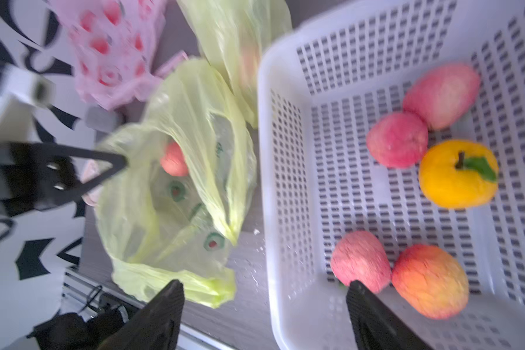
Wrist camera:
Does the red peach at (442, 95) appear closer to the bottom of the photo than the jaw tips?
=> no
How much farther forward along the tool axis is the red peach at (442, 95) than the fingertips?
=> 156 millimetres
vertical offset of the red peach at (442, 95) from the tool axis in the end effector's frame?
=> 67 millimetres up
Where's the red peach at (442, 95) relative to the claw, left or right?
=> right
